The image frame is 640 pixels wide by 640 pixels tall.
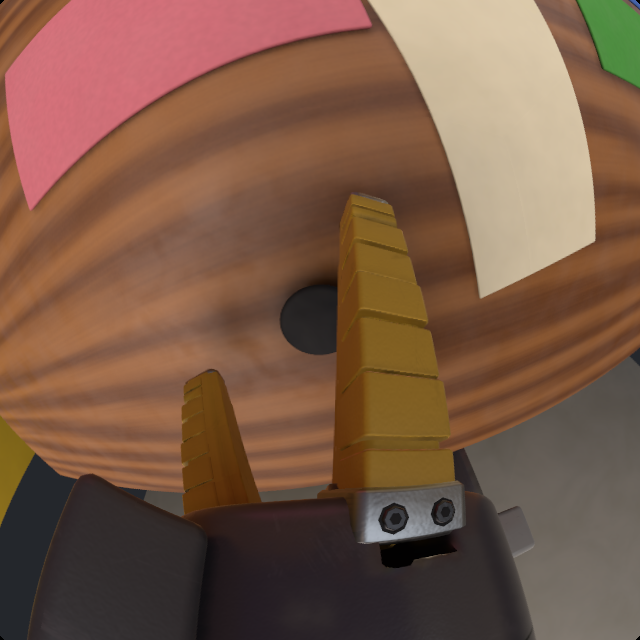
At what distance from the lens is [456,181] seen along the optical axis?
116 mm

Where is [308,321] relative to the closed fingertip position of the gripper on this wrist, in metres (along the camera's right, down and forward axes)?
(-0.007, -0.014, 0.003)

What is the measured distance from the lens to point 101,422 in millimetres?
214

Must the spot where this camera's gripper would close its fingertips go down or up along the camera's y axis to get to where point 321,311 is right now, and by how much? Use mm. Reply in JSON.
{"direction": "up", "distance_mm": 20}

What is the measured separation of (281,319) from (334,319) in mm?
28

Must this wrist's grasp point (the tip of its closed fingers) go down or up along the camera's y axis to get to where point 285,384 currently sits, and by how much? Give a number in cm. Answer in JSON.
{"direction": "down", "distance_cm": 3.0}

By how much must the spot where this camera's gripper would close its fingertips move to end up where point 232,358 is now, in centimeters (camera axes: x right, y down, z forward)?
(-5.8, 1.0, 3.0)

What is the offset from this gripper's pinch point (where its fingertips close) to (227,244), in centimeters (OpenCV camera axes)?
(-4.9, -5.5, -0.8)

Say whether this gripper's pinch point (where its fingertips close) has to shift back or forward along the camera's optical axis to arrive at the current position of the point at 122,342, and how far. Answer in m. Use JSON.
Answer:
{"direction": "forward", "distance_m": 0.021}

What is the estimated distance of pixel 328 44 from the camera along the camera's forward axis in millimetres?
81

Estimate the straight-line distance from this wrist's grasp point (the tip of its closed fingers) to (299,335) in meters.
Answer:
0.02

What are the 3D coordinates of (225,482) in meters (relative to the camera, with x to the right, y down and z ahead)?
(-0.032, 0.056, 0.077)

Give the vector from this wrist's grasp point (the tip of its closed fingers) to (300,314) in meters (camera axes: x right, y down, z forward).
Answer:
(-0.011, -0.018, 0.001)

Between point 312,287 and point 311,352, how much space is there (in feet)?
0.13

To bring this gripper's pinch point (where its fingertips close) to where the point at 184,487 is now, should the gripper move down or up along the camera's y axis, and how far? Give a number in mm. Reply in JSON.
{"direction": "down", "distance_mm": 46}

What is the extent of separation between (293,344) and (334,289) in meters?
0.04

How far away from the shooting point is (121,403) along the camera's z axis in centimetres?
19.5

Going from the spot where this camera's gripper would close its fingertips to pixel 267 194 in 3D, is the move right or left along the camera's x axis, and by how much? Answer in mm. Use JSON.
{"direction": "left", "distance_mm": 26}

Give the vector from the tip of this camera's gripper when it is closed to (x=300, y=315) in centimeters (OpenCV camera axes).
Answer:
(-1.1, -1.8, 0.1)

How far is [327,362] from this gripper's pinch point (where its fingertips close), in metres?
0.04
